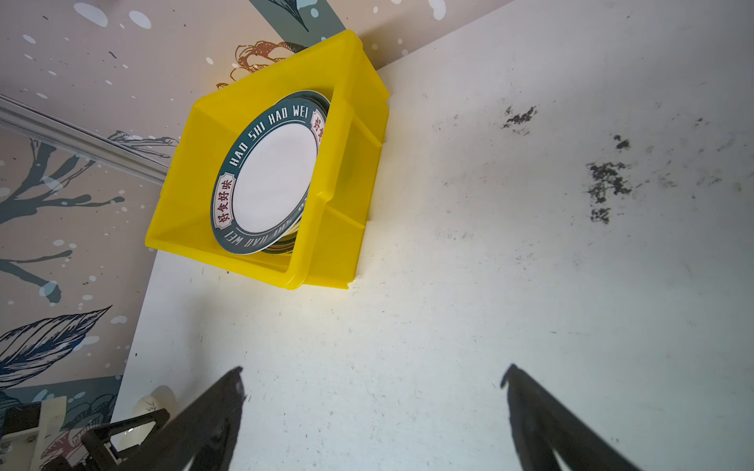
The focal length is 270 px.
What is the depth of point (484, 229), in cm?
24.2
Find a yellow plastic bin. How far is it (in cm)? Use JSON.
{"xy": [326, 64], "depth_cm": 29.9}
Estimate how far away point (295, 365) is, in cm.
31.6
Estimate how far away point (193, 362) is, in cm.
42.5
